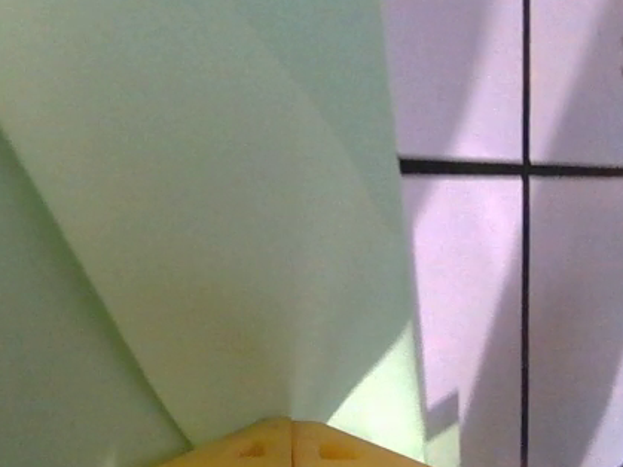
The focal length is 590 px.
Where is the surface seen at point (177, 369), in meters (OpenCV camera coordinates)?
(-0.019, 0.019, 0.081)

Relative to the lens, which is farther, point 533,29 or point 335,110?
point 533,29

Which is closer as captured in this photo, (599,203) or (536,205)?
(536,205)

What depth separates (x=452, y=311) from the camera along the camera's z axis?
131 millimetres

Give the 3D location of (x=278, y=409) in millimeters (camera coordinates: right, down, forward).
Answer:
(-5, 28, 94)

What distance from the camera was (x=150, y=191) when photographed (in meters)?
0.078

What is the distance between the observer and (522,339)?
0.501 feet

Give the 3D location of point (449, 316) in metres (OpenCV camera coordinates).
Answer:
(0.030, 0.018, 0.130)

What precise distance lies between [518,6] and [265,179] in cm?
9.2

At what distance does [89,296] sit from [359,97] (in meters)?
0.059

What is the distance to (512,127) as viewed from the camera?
0.476ft

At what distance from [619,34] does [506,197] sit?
0.085m

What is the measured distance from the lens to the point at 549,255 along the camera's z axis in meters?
0.161

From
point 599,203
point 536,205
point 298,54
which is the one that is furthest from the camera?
point 599,203

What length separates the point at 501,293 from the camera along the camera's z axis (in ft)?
0.474

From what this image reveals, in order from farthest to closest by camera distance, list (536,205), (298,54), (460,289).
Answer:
(536,205)
(460,289)
(298,54)

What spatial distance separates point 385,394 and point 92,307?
62mm

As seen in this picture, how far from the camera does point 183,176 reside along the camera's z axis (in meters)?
0.081

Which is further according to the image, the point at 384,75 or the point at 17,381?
the point at 384,75

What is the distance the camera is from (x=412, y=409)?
120mm

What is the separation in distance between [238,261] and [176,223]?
0.48 inches

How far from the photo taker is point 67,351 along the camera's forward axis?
7.2cm

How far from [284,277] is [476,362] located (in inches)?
2.55
